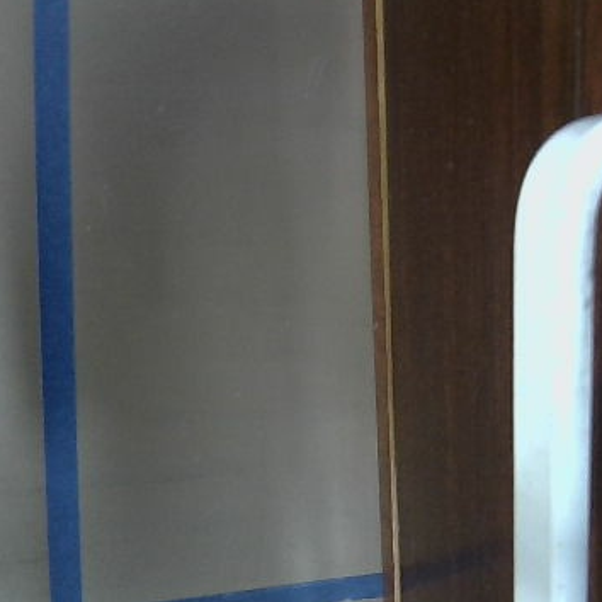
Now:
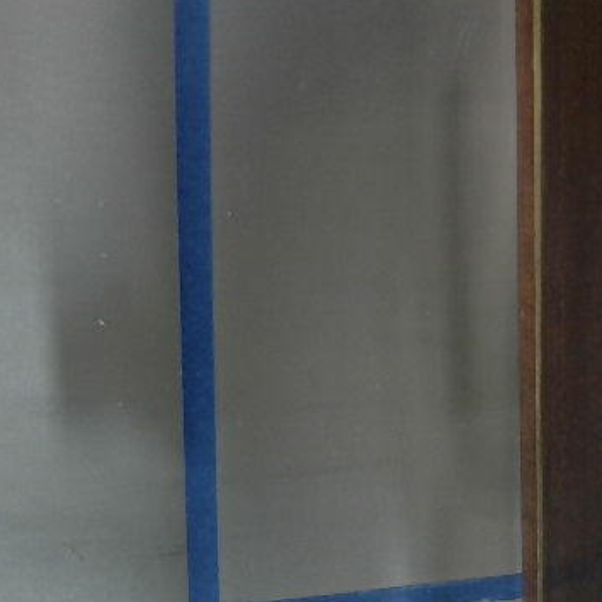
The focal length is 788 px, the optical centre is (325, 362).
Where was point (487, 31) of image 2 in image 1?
[337, 64]
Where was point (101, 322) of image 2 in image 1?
out of view
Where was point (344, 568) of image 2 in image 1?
[208, 572]
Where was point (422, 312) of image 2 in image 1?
[280, 324]
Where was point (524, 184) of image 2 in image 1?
[374, 206]
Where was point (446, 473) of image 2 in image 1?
[307, 478]
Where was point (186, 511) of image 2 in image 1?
[48, 517]
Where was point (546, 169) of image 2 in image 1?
[390, 192]
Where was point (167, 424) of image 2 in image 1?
[28, 432]
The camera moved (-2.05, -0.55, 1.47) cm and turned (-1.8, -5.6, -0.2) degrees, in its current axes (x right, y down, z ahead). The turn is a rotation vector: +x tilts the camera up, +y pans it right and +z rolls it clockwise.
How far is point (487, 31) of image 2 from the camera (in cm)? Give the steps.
In image 1: (337, 64)
Lens distortion: small
With the camera's turn undone = (337, 64) rotated by (1.8, 5.6, 0.2) degrees = (416, 33)
Disparity in x = 416 - 487 = -71 px
Pixels from centre = 416 - 325 = 91 px
Depth = (focal length · move right - pixels from centre · move ahead) / disparity = (788 · (-2.05) - 91 · 1.47) / (-71) = (-1615.4 - 133.77) / (-71) = -1749.17 / (-71) = 24.6 cm
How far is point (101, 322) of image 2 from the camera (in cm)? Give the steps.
In image 1: out of view, so can't triangulate
Depth ≈ 23.5 cm
